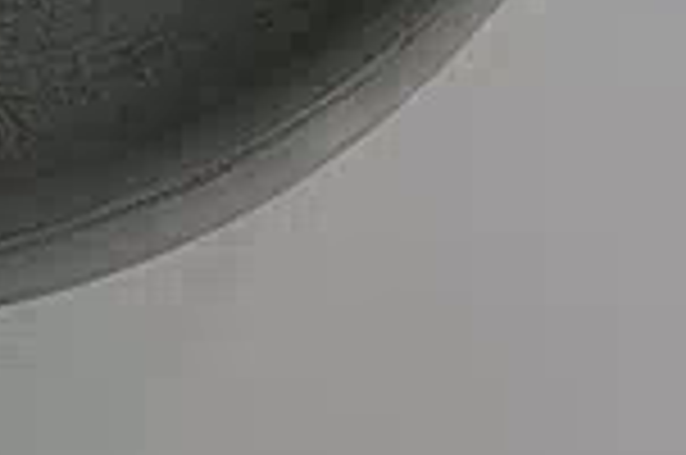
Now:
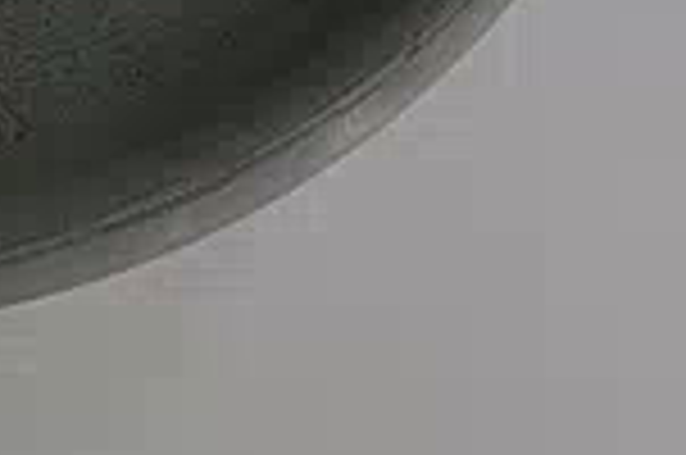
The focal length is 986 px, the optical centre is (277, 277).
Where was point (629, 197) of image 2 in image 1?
[630, 166]
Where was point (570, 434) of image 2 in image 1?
[575, 401]
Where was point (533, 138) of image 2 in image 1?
[532, 110]
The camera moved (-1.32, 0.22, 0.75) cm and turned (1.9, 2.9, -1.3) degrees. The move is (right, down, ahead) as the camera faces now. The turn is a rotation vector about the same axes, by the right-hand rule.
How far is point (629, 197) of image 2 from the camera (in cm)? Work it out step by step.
In image 1: (630, 166)
Lens distortion: small
With the camera's turn undone = (630, 166) rotated by (-1.9, -2.9, 1.3) degrees = (576, 208)
Disparity in x = 576 - 629 = -53 px
Pixels from centre = 576 - 277 = 299 px
Depth = (focal length * move right - pixels from centre * move ahead) / disparity = (986 * (-1.32) - 299 * 0.75) / (-53) = (-1301.52 - 224.25) / (-53) = -1525.77 / (-53) = 28.8 cm
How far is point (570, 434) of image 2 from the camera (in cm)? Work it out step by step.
In image 1: (575, 401)
Lens distortion: small
With the camera's turn undone = (575, 401) rotated by (-1.9, -2.9, 1.3) degrees = (519, 439)
Disparity in x = 519 - 570 = -51 px
Pixels from centre = 519 - 277 = 242 px
Depth = (focal length * move right - pixels from centre * move ahead) / disparity = (986 * (-1.32) - 242 * 0.75) / (-51) = (-1301.52 - 181.5) / (-51) = -1483.02 / (-51) = 29.1 cm
